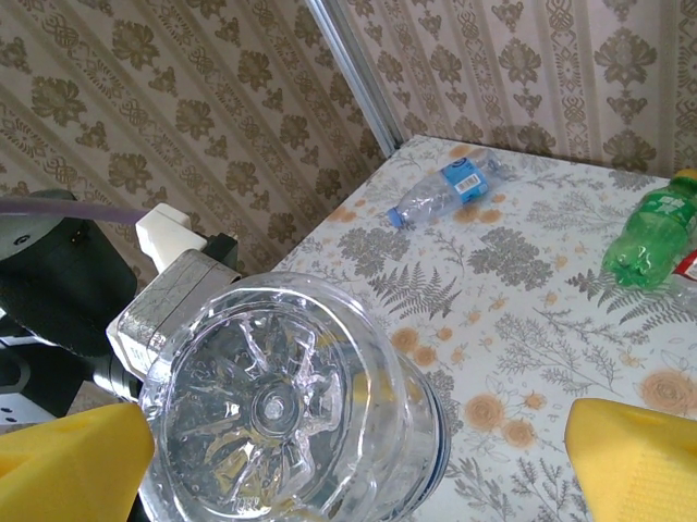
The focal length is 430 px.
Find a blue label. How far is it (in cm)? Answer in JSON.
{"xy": [468, 179], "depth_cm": 66.2}
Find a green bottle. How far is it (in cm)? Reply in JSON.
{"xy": [639, 258], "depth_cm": 44.2}
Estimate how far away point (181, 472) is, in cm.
12.4
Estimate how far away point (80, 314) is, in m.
0.21
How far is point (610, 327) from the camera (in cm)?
45.9
